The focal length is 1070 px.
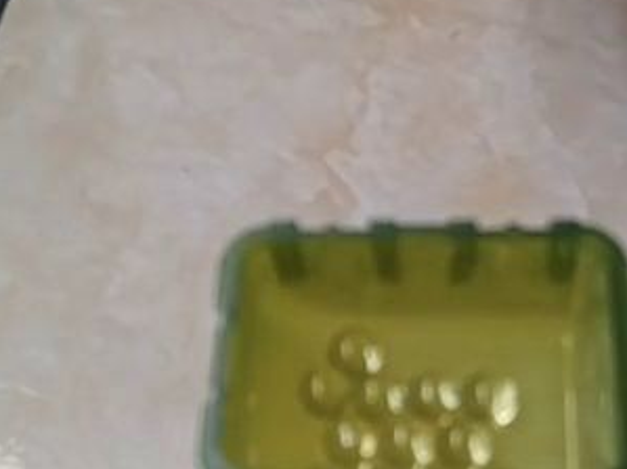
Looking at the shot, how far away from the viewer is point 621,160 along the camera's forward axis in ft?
1.08

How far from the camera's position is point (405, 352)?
3.80 inches

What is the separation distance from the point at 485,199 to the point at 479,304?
8.67 inches

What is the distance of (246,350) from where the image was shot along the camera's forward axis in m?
0.10

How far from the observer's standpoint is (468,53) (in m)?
0.35

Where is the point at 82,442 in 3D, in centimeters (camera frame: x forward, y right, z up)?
(26.1, -5.8, -5.2)

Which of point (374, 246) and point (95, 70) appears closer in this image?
point (374, 246)

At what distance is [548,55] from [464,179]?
0.07 metres

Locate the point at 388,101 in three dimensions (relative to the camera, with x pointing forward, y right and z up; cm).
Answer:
(33.9, 2.4, 4.2)

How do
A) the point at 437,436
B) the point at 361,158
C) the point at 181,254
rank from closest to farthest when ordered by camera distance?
1. the point at 437,436
2. the point at 181,254
3. the point at 361,158

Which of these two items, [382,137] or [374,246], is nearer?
[374,246]

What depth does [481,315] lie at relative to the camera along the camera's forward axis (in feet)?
0.32

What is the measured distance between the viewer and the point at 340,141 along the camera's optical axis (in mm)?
328

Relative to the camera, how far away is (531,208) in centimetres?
31.4

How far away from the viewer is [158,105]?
33.5 cm

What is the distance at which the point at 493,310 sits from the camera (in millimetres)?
98

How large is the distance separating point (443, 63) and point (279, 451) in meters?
0.28

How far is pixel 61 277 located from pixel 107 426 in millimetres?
49

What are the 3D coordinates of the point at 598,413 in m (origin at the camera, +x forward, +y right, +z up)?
(0.087, 0.024, -0.015)

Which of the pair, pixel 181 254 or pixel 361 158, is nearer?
pixel 181 254

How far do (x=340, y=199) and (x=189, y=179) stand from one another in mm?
45

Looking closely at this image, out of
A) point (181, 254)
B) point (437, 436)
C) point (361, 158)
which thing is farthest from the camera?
point (361, 158)
